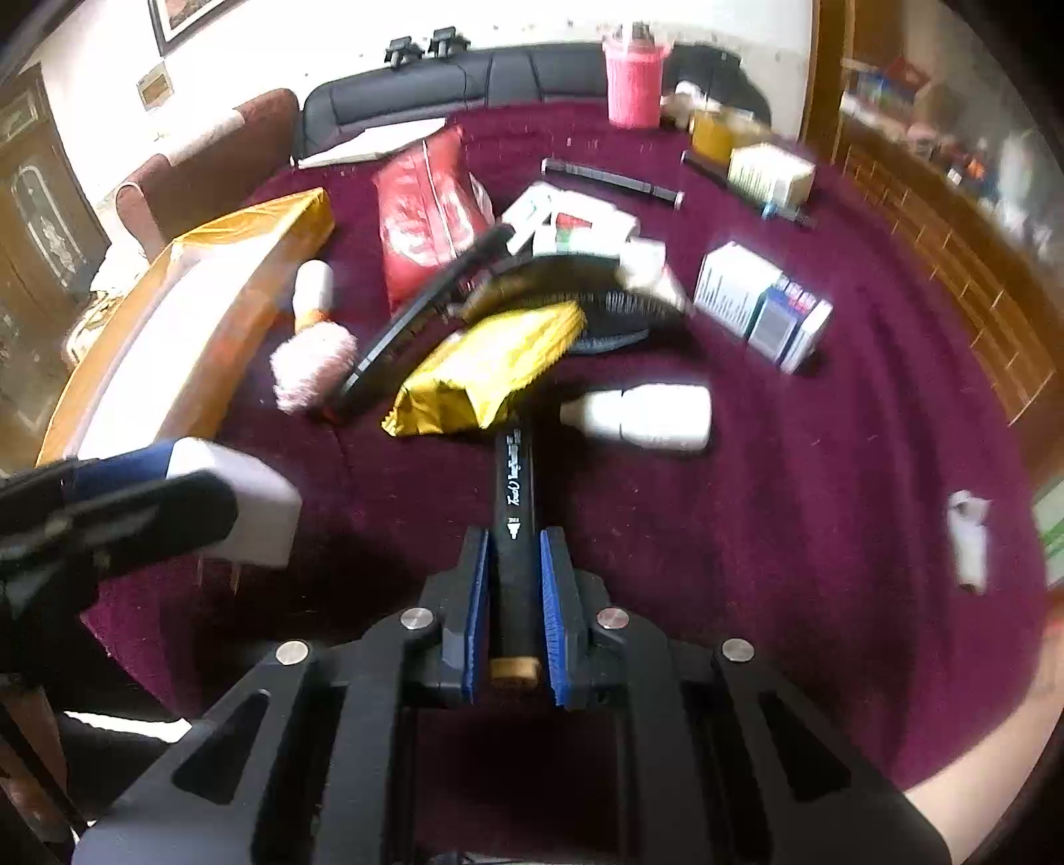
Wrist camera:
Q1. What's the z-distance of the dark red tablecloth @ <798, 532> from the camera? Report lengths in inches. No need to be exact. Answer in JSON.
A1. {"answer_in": 6}

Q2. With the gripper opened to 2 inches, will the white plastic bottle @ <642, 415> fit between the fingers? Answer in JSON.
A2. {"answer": true}

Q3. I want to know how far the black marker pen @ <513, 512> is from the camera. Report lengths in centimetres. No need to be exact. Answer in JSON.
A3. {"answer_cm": 13}

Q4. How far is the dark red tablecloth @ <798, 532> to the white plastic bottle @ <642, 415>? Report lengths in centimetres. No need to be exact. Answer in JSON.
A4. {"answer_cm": 9}

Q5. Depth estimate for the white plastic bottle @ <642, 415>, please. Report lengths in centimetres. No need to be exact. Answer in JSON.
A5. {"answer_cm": 17}

